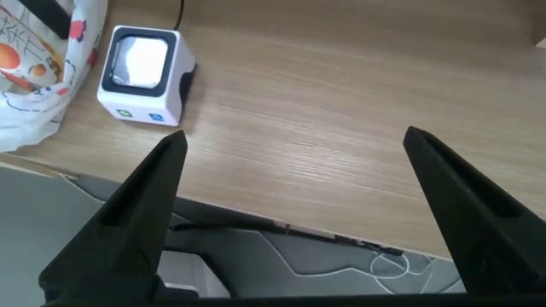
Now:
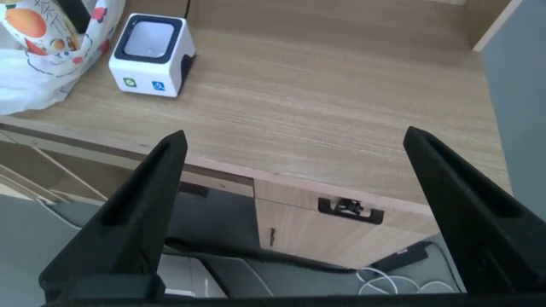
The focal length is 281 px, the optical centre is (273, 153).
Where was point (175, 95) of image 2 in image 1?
[176, 124]
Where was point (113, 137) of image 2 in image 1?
[115, 178]
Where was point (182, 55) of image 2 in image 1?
[180, 76]
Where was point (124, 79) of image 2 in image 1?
[118, 110]
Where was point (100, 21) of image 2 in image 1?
[80, 40]
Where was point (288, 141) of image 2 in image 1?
[304, 181]
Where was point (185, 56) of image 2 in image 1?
[184, 75]
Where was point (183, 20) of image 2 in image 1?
[177, 34]
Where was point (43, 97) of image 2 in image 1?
[34, 133]
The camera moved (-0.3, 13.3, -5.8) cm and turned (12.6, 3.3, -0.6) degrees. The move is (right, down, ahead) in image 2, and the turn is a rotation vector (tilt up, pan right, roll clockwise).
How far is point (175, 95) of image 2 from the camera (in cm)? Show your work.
Match in image 1: (176, 124)
Lens distortion: small
With the camera's turn undone = (176, 124) rotated by (-12.6, -3.3, 0.6) degrees = (157, 185)
Parallax in y = 185 − 95 = 90 px
Pixels from centre = 185 − 153 = 32 px
Depth = (focal length × move down − pixels from centre × move ahead) / parallax = (281 × 13.3 − 32 × (-5.8)) / 90 = (3737.3 − (-185.6)) / 90 = 3922.9 / 90 = 43.6 cm
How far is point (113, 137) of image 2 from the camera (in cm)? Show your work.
Match in image 1: (115, 178)
Lens distortion: small
With the camera's turn undone = (115, 178) rotated by (-12.6, -3.3, 0.6) degrees = (84, 243)
Parallax in y = 243 − 137 = 106 px
Pixels from centre = 243 − 153 = 90 px
Depth = (focal length × move down − pixels from centre × move ahead) / parallax = (281 × 13.3 − 90 × (-5.8)) / 106 = (3737.3 − (-522)) / 106 = 4259.3 / 106 = 40.2 cm
